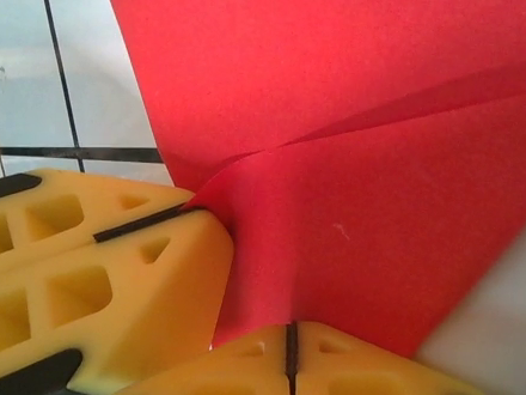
Query: Please give the horizontal and the vertical move that line up the jaws with the red paper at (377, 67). No need to be exact.
Result: Right: 1 centimeter, then up: 6 centimeters
Query: What depth does the camera see the red paper at? No need to be exact.
Result: About 7 centimeters
